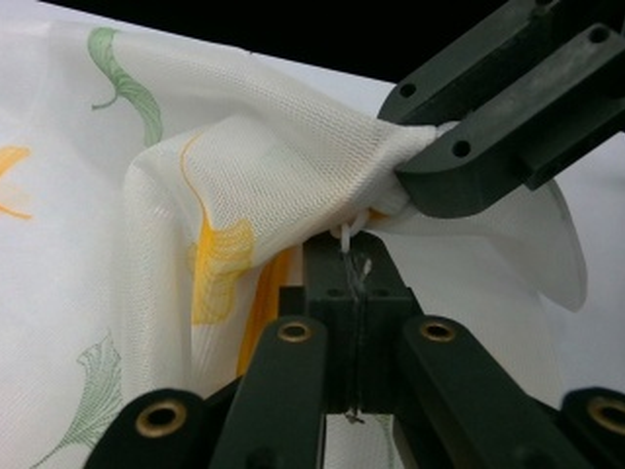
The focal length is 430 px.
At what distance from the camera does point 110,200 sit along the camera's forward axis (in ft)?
0.646

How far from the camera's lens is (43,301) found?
6.22 inches

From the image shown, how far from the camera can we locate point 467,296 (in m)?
0.174

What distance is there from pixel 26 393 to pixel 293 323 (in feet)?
0.376

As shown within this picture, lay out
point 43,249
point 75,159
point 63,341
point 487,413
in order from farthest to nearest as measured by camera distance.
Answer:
point 75,159
point 43,249
point 63,341
point 487,413

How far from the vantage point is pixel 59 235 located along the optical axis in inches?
7.14

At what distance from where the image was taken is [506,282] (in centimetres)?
17.8

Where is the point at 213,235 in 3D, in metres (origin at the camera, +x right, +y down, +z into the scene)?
(-0.023, 0.000, 0.097)

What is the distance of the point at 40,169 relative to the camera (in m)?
0.208

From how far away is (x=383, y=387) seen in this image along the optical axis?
7.5 cm

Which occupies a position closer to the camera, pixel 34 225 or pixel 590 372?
pixel 590 372

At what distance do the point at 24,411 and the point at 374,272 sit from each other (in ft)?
0.403

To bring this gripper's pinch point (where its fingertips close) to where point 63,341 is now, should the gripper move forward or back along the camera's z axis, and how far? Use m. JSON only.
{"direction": "forward", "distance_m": 0.034}

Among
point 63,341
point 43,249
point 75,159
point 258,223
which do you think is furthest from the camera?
point 75,159

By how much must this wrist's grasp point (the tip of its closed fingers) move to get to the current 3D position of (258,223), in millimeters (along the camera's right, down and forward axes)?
(-19, -10, -20)

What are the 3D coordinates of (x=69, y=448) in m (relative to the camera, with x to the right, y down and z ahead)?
(-0.073, 0.064, 0.125)

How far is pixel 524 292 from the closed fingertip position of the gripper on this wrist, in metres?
0.102

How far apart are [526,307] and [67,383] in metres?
0.171

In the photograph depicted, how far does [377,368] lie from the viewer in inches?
2.97

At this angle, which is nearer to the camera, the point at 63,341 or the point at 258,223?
the point at 258,223

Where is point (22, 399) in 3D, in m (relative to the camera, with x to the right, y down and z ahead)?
(-0.093, 0.053, 0.133)

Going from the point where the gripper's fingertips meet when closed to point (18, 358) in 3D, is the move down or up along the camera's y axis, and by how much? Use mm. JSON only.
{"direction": "down", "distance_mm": 35}

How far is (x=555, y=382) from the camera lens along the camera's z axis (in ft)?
0.495

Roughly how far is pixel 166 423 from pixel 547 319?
0.157m

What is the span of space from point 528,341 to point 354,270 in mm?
109

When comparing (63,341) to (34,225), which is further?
(34,225)

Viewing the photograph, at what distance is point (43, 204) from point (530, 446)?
0.695ft
